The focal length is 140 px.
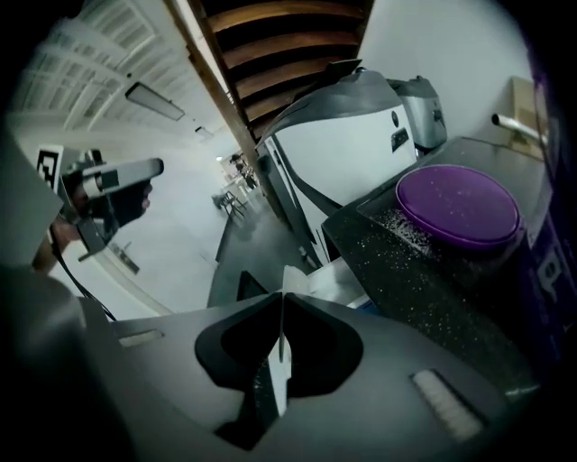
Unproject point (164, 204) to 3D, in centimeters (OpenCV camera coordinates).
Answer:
(-165.8, -29.4, 149.7)

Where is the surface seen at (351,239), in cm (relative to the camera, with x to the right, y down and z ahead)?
(7.1, 1.5, 13.9)

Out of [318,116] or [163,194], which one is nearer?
[318,116]

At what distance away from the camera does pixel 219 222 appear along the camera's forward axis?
2689 millimetres

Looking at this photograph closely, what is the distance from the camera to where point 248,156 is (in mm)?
1271

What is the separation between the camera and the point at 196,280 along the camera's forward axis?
1439 mm

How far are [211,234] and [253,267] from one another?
1.23 meters

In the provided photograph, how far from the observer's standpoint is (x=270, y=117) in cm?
120.6

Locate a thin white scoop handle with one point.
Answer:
(278,366)

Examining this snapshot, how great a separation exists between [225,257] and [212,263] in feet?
0.72

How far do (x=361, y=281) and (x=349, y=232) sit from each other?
0.06 metres

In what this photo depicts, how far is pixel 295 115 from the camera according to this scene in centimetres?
32.3

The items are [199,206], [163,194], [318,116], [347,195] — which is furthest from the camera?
[199,206]

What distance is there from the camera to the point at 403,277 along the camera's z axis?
8.4 centimetres

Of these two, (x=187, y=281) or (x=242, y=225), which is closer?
(x=187, y=281)

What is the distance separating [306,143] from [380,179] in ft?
0.76

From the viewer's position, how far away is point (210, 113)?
2.42 meters

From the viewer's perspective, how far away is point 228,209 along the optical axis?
10.815ft
